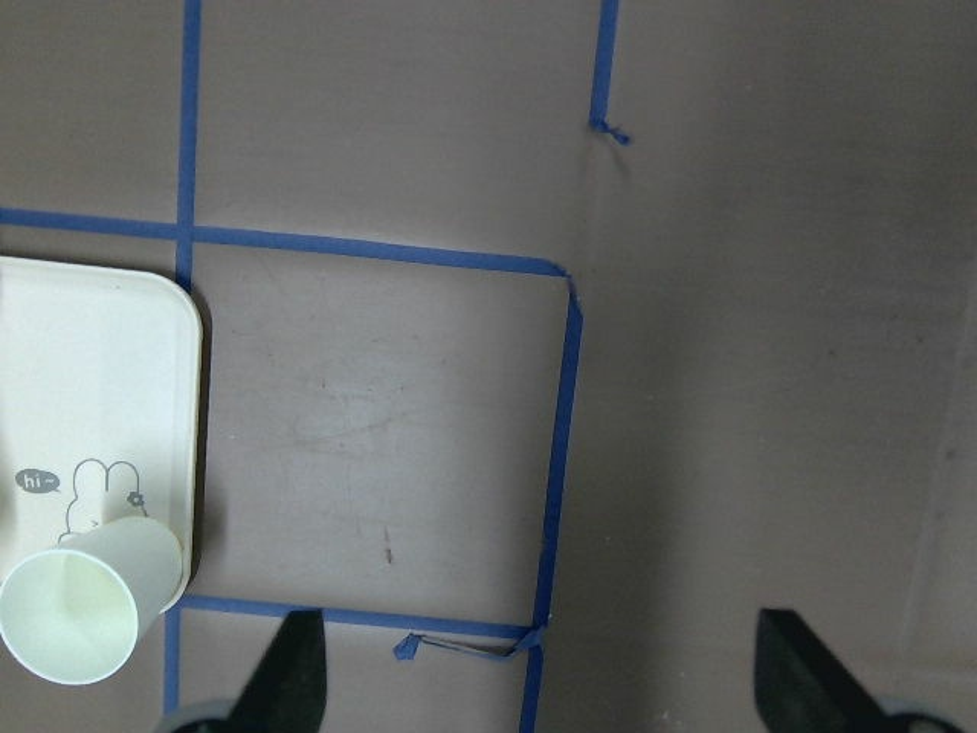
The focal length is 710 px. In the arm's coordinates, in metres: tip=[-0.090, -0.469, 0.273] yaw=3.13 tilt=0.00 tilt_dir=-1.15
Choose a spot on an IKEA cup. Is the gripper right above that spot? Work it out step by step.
IKEA cup: pixel (80, 602)
Where the gripper would land: (516, 411)
Gap right in the picture ≈ -0.272 m
Gap up in the picture ≈ -0.109 m
Picture right, in the arm's axes = (cos(yaw), sin(yaw)) = (cos(3.13), sin(3.13)) = (-1.000, 0.012)
Picture up, in the arm's axes = (-sin(yaw), cos(yaw)) = (-0.012, -1.000)
Move = gap right × picture right + gap up × picture up = -0.272 × (-1.000, 0.012) + (-0.109) × (-0.012, -1.000) = (0.273, 0.106) m
New position = tip + move = (-0.090, -0.469) + (0.273, 0.106) = (0.183, -0.363) m
Length of the move = √(0.273² + 0.106²) = 0.293 m
Lined up (within 0.02 m)? 0.293 ≥ 0.02, so no
